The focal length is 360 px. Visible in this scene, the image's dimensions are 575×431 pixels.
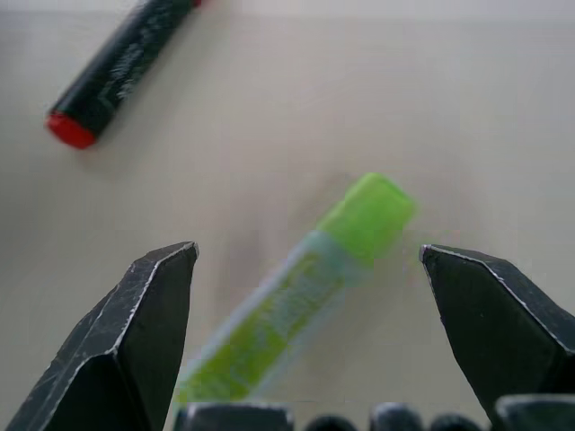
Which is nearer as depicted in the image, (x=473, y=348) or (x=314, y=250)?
(x=473, y=348)

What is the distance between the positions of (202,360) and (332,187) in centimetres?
8.5

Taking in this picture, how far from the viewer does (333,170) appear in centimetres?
15.5

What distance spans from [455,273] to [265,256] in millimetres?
73

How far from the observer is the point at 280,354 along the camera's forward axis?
121 mm

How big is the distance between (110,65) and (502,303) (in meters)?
0.161

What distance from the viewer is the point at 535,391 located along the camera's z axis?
0.061 metres

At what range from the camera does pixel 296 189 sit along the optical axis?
0.151 m

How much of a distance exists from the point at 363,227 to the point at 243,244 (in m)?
0.046

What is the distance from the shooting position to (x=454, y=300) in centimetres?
8.7

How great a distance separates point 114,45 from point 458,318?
0.531 ft

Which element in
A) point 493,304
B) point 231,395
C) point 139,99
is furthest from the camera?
point 139,99

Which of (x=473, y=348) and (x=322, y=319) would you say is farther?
(x=322, y=319)

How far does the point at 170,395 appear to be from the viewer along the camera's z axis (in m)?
0.072

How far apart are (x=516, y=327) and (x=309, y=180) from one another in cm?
10.0

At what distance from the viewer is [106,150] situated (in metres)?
0.151

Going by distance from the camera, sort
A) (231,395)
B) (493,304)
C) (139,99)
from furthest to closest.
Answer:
(139,99), (231,395), (493,304)

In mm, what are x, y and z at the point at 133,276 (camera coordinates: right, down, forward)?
(-30, 12, 71)

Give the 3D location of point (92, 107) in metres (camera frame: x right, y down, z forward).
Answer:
(-0.079, -0.045, 0.146)

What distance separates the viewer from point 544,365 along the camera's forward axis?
59mm

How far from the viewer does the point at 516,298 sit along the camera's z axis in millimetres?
66

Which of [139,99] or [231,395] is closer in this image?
[231,395]

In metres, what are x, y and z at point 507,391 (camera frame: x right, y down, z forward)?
(0.043, 0.034, 0.068)
